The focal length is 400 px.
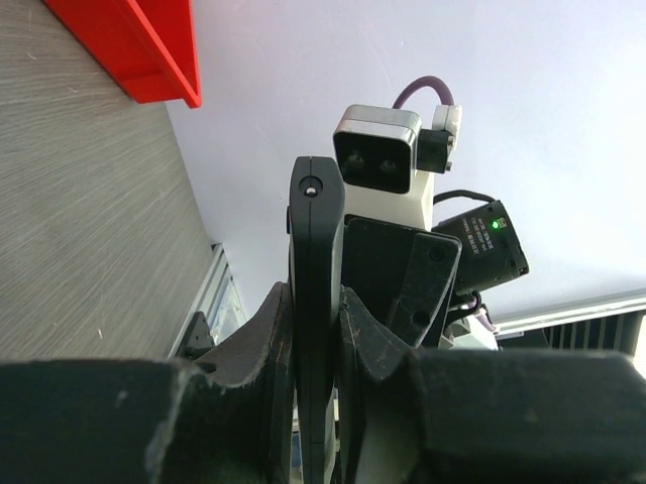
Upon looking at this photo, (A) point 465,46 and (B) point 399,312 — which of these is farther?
(A) point 465,46

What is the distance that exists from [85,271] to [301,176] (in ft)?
1.012

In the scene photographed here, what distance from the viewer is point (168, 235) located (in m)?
0.519

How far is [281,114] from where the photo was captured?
0.666m

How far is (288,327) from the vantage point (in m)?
0.099

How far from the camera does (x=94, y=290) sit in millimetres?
340

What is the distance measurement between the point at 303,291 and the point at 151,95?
0.458 metres

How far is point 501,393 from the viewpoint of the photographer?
0.033 meters

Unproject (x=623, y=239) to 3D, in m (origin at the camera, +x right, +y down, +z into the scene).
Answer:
(0.607, -0.009, 0.795)

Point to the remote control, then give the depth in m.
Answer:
(313,222), 0.092 m

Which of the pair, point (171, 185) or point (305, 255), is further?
point (171, 185)

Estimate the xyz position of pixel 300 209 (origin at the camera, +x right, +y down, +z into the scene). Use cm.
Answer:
(-0.6, -0.8, 9.4)

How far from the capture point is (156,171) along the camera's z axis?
0.520 metres

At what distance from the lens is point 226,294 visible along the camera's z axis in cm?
72.4

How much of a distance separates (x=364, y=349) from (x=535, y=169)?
76.3cm

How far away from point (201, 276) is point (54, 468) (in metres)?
0.610

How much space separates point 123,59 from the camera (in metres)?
0.407

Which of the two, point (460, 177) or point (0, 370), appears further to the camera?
point (460, 177)
